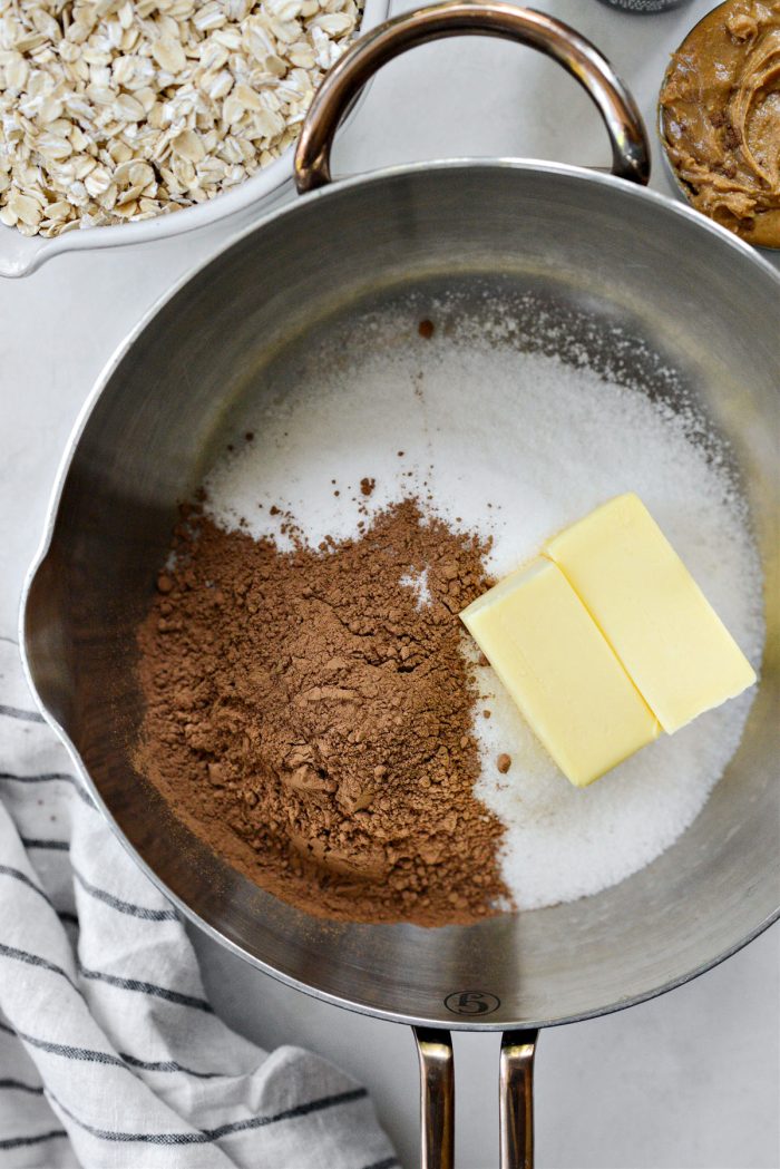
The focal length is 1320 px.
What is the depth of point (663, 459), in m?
0.407
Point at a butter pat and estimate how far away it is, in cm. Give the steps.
Pixel: (652, 611)
Endpoints: (586, 517), (714, 704)
Size in pixels = sqrt((714 - 586)^2 + (704 - 517)^2) = 227 px
Physical size: about 6.5 cm
Depth = focal length * physical size / size in pixels = 1320 * 6.5 / 227 = 37.8 cm
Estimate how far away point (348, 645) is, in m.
0.390
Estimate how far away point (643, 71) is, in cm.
40.4
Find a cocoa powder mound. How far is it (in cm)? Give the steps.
Pixel: (324, 714)
Endpoints: (197, 510), (429, 925)
Size in pixels = sqrt((429 - 197)^2 + (925 - 510)^2) = 475 px
Physical size: about 14.2 cm
Depth = focal length * physical size / size in pixels = 1320 * 14.2 / 475 = 39.5 cm
